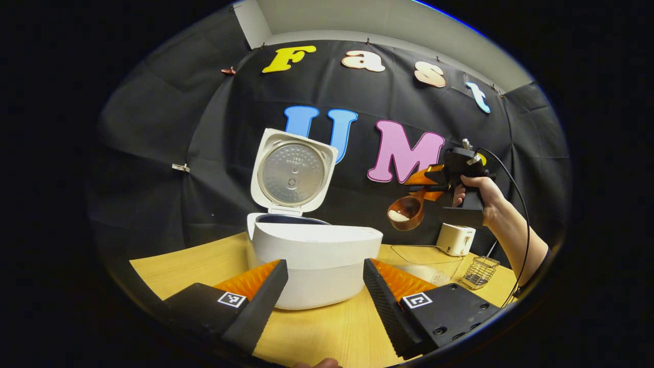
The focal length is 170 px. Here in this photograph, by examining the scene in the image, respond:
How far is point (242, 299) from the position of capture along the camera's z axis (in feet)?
0.201

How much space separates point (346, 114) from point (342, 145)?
16.7 centimetres

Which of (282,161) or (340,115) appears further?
(340,115)

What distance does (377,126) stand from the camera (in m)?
0.639

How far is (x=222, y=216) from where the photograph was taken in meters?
0.711

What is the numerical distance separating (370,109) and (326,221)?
61.9 cm

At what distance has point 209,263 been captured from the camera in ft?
0.854

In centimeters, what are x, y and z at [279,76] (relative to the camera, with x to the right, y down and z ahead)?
(-25.2, -67.2, 65.5)

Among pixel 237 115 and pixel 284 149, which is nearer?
pixel 284 149

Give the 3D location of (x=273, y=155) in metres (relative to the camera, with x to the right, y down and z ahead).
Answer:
(-0.141, -0.098, 0.413)

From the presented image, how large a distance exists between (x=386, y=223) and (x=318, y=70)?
953mm

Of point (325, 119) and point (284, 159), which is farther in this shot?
point (325, 119)

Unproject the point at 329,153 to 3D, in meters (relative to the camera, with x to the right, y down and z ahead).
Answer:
(0.008, -0.116, 0.468)

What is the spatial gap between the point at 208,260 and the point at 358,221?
0.634 meters

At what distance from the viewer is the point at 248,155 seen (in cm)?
70.3

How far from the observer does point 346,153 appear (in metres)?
0.670

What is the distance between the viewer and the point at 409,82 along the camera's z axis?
1.973 feet

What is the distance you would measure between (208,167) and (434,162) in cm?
108.6

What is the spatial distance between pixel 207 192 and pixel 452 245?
1231mm

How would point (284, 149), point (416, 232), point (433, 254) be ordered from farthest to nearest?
point (416, 232) > point (433, 254) > point (284, 149)

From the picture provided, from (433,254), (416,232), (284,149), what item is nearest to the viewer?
(284,149)

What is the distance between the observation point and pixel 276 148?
1.340 feet

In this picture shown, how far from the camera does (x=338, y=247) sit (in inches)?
7.77
